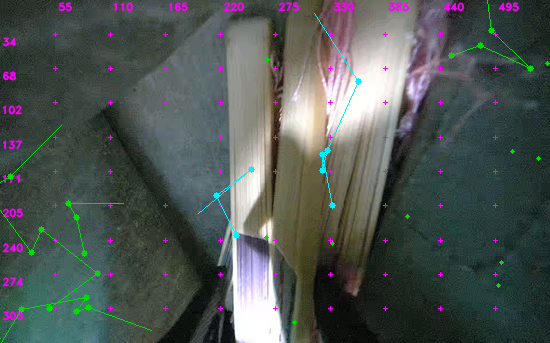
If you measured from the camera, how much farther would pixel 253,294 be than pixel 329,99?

~3.0 centimeters

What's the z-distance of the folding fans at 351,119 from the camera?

~7.0 centimeters

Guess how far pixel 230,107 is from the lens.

~8.4 centimeters

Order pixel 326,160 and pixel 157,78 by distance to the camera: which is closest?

Pixel 326,160

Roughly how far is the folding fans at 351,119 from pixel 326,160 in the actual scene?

~1.7 centimeters

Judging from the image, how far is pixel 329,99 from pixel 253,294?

~9.4 centimeters

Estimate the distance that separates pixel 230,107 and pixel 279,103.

~2.1 centimeters

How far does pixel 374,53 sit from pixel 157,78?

~10.7 centimeters

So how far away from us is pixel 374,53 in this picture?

~6.3 centimeters

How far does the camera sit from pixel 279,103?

~7.9 centimeters

